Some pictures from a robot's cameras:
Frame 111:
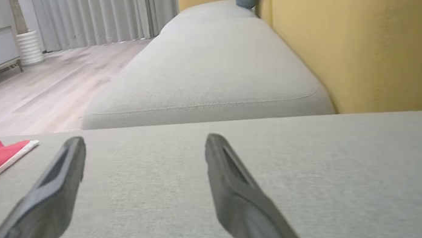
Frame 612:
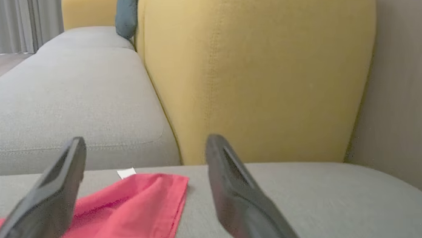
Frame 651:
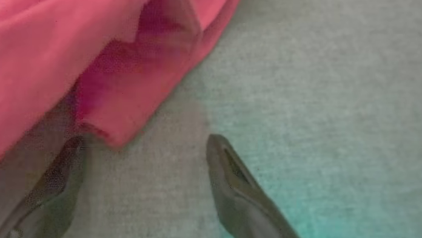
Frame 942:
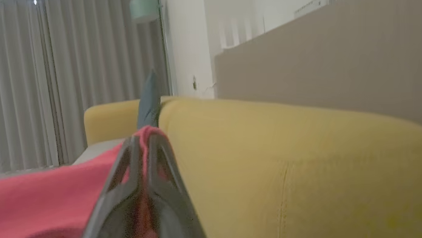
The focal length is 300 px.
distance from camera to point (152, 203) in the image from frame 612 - 305 millimetres.
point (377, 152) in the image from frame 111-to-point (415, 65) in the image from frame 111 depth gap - 186 millimetres.
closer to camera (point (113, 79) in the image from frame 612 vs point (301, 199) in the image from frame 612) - Point (301, 199) in the image from frame 612.
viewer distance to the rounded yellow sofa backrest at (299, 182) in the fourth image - 385 millimetres.
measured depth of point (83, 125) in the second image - 582 millimetres.
